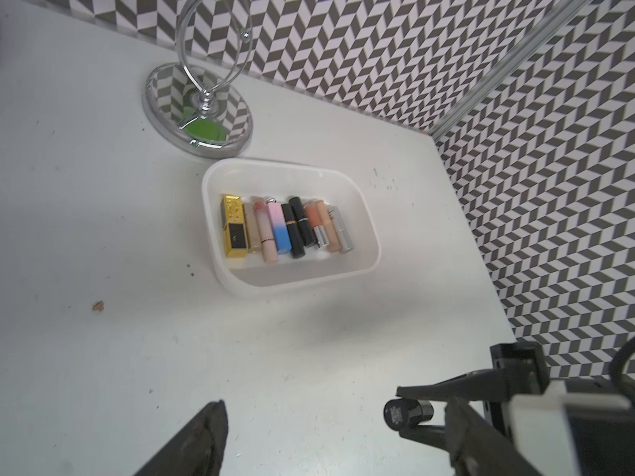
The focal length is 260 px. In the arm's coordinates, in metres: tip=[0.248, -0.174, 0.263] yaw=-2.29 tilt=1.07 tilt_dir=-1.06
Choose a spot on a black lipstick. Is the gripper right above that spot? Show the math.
Black lipstick: at (408, 413)
Spot straight below the gripper: (200, 410)
Gap right in the picture ≈ 0.116 m
Gap up in the picture ≈ -0.002 m
Picture right, in the arm's axes = (cos(yaw), sin(yaw)) = (cos(-2.29), sin(-2.29)) = (-0.659, -0.752)
Picture up, in the arm's axes = (-sin(yaw), cos(yaw)) = (0.752, -0.659)
Move = gap right · picture right + gap up · picture up = 0.116 · (-0.659, -0.752) + (-0.002) · (0.752, -0.659) = (-0.078, -0.086) m
Target = tip + move = (0.248, -0.174) + (-0.078, -0.086) = (0.170, -0.260) m
Length of the move = √((-0.078)² + (-0.086)²) = 0.116 m
Lined up (within 0.02 m)? 0.116 ≥ 0.02, so no
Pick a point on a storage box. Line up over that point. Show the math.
Storage box: at (291, 284)
Spot straight below the gripper: (200, 410)
Gap right in the picture ≈ 0.082 m
Gap up in the picture ≈ 0.139 m
Picture right, in the arm's axes = (cos(yaw), sin(yaw)) = (cos(-2.29), sin(-2.29)) = (-0.659, -0.752)
Picture up, in the arm's axes = (-sin(yaw), cos(yaw)) = (0.752, -0.659)
Move = gap right · picture right + gap up · picture up = 0.082 · (-0.659, -0.752) + 0.139 · (0.752, -0.659) = (0.050, -0.153) m
Target = tip + move = (0.248, -0.174) + (0.050, -0.153) = (0.298, -0.327) m
Length of the move = √(0.050² + (-0.153)²) = 0.161 m
Lined up before the move (within 0.02 m)? 0.161 ≥ 0.02, so no
